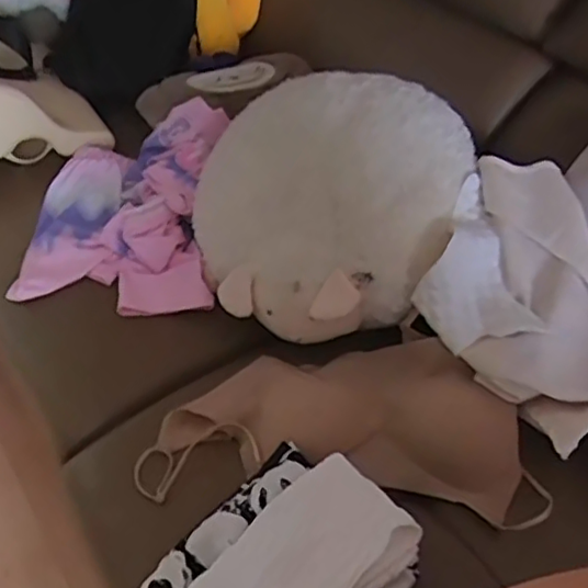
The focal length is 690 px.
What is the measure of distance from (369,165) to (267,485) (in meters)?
0.341

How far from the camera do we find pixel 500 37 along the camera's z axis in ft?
3.129

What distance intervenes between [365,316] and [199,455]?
234 millimetres

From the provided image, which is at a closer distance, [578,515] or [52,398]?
[578,515]

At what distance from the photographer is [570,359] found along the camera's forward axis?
0.654 metres

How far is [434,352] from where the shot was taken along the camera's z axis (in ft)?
2.374

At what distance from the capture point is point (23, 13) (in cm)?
121.8

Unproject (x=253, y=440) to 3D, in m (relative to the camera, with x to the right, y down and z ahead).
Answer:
(-0.040, 0.148, 0.695)

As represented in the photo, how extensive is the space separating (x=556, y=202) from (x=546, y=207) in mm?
16

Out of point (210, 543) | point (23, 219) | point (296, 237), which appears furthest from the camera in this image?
point (23, 219)

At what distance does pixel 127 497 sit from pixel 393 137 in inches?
18.63

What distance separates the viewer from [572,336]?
66.3cm

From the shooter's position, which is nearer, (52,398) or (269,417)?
(269,417)

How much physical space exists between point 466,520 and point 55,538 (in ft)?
2.243

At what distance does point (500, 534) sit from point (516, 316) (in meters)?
0.209

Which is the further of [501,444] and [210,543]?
[501,444]

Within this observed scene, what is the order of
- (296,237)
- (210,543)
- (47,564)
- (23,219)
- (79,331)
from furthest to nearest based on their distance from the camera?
(23,219) > (47,564) > (79,331) > (296,237) > (210,543)

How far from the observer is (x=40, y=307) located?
0.852 m

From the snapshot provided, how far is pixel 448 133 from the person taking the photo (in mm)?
765

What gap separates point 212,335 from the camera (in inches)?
31.92

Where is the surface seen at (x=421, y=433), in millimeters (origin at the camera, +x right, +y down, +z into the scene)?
(129, 141, 691)

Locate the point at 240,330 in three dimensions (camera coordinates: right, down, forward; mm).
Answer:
(-62, 43, 801)

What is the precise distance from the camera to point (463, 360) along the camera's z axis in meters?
0.705
